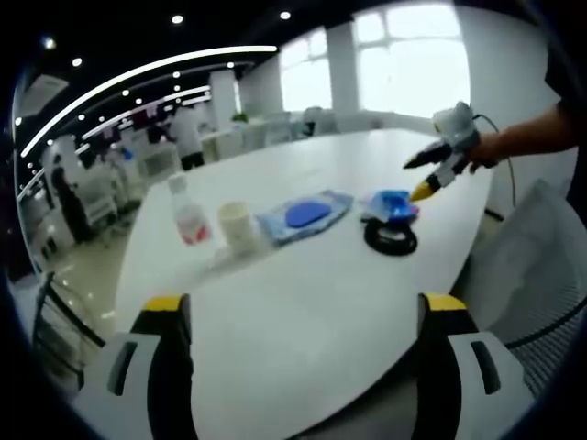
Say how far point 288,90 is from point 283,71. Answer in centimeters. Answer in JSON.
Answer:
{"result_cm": 55.6}
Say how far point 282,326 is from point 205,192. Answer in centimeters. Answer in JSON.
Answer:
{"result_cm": 57.9}
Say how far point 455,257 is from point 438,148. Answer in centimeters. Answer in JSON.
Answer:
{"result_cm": 21.0}
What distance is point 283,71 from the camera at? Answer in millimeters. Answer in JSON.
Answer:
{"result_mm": 3701}
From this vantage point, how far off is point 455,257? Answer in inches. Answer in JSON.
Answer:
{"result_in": 11.2}
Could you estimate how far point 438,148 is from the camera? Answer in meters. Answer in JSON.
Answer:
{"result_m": 0.281}
